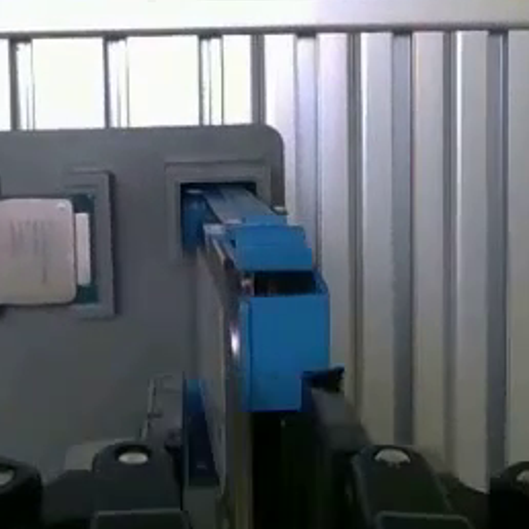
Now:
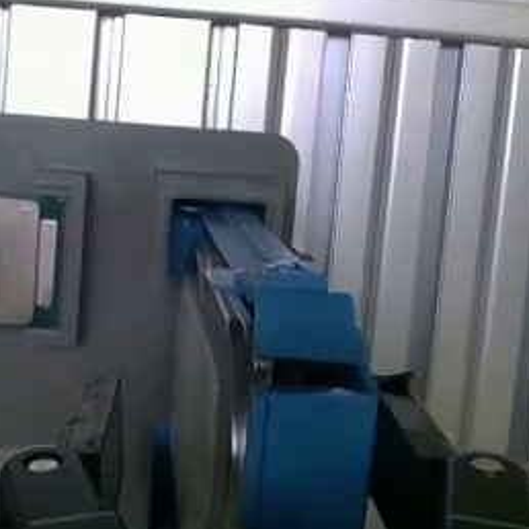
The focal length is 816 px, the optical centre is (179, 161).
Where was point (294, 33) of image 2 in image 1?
[268, 38]
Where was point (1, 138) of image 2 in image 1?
[34, 150]
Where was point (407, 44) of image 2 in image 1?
[363, 37]
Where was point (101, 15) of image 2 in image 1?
[106, 40]
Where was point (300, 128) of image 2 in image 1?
[282, 117]
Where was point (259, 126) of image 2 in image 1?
[247, 118]
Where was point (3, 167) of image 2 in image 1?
[39, 174]
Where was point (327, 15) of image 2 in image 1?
[292, 20]
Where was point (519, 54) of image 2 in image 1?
[460, 36]
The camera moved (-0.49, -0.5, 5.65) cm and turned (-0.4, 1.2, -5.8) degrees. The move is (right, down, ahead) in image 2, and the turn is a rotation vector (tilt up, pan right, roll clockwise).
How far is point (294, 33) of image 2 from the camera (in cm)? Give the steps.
Match in image 1: (268, 38)
Lens distortion: small
With the camera's turn undone = (268, 38) rotated by (0.4, -1.2, 5.8) degrees = (263, 41)
Shift in x = 263 - 294 = -31 px
Pixels from centre = 263 - 179 = 84 px
Depth = (focal length · move right - pixels from centre · move ahead) / shift = (816 · (-0.49) - 84 · 5.65) / (-31) = (-399.84 - 474.6) / (-31) = -874.44 / (-31) = 28.2 cm
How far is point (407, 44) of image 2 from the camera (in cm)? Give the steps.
Match in image 1: (363, 37)
Lens distortion: small
With the camera's turn undone = (363, 37) rotated by (0.4, -1.2, 5.8) degrees = (357, 50)
Shift in x = 357 - 407 = -50 px
Pixels from centre = 357 - 179 = 178 px
Depth = (focal length · move right - pixels from centre · move ahead) / shift = (816 · (-0.49) - 178 · 5.65) / (-50) = (-399.84 - 1005.7) / (-50) = -1405.54 / (-50) = 28.1 cm
